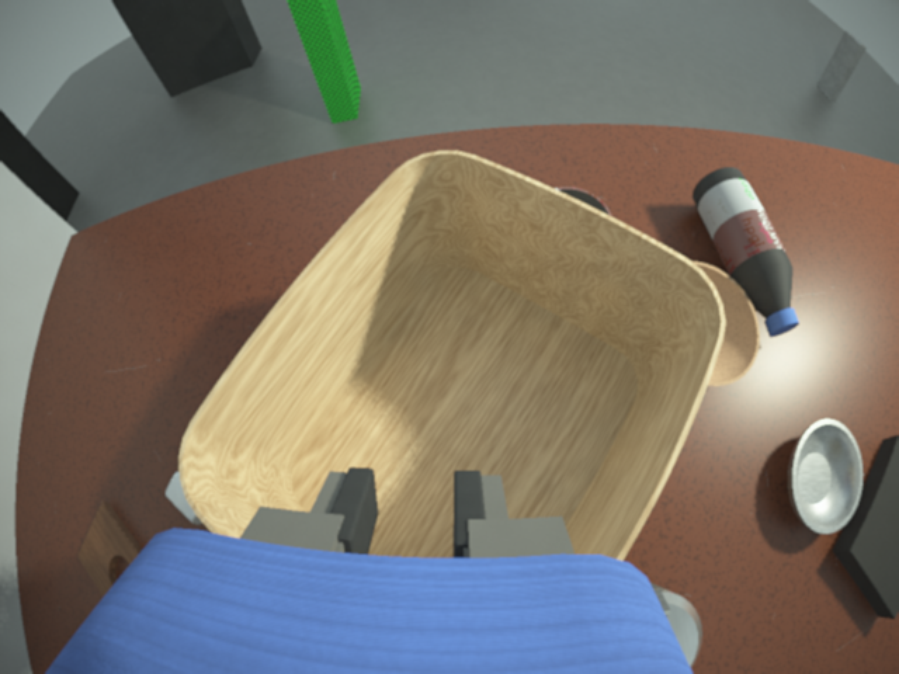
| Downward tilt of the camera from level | 67 degrees |
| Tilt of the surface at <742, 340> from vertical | 45 degrees |
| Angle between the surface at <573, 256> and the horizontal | 90 degrees |
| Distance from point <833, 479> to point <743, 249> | 220 millimetres |
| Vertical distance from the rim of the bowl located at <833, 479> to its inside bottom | 21 millimetres |
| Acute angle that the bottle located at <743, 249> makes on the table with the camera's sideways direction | 83 degrees |
